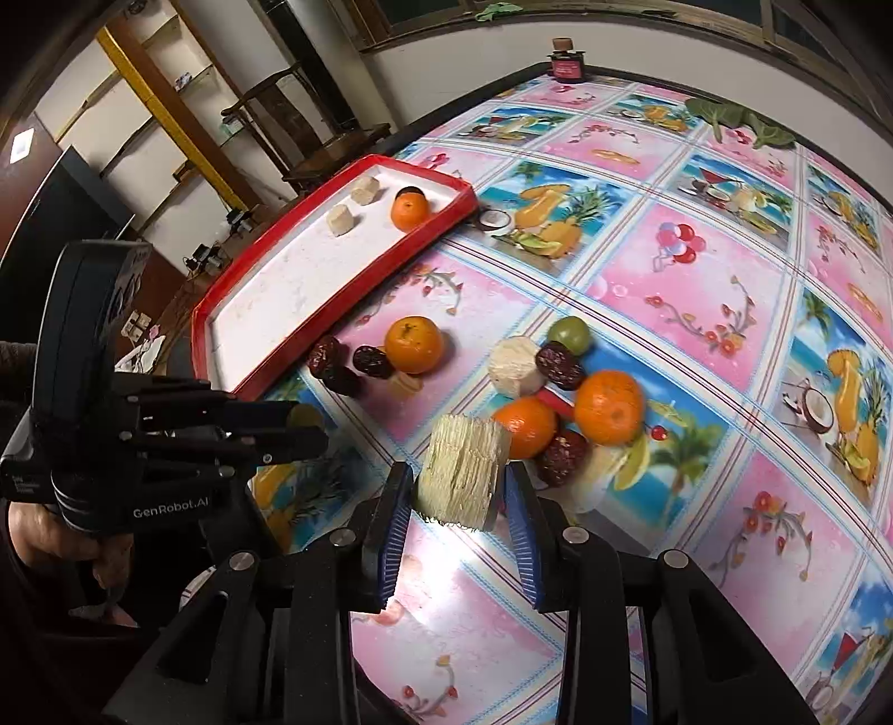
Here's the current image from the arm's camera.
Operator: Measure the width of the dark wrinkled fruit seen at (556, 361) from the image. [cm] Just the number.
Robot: 1.7
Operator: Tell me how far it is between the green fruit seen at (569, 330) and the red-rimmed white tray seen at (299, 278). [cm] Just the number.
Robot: 26.9
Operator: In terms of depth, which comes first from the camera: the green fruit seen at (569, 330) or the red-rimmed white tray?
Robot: green fruit
